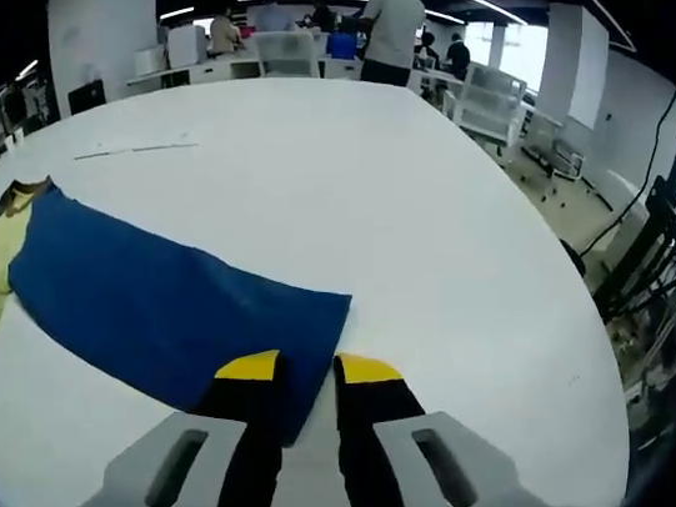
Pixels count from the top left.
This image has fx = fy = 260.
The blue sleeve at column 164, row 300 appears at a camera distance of 5.1 inches.
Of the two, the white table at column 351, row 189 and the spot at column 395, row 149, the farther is the spot at column 395, row 149.
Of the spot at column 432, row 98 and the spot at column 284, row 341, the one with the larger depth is the spot at column 432, row 98.
